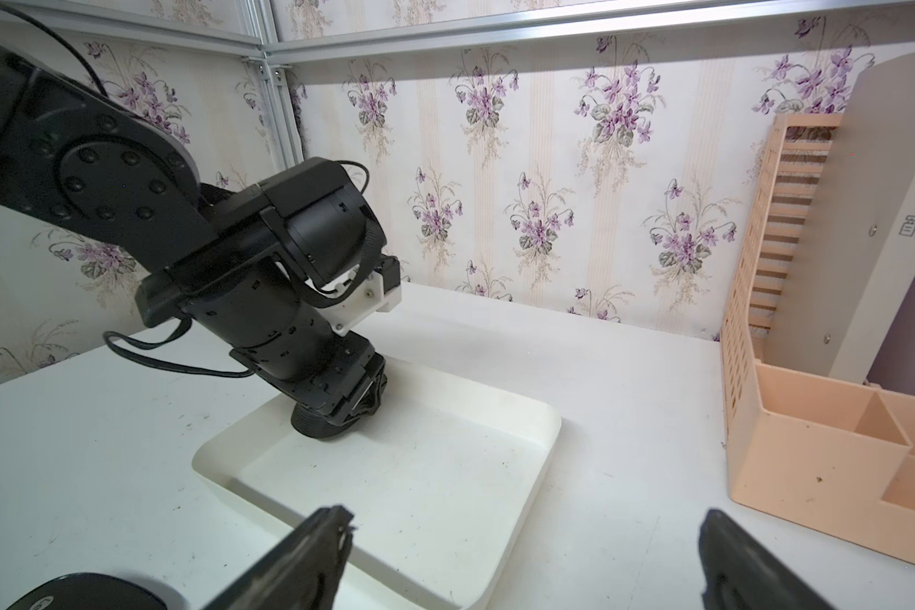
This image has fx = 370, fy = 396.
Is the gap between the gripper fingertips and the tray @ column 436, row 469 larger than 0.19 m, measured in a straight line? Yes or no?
Yes
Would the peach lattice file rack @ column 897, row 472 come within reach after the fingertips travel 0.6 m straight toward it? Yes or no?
Yes
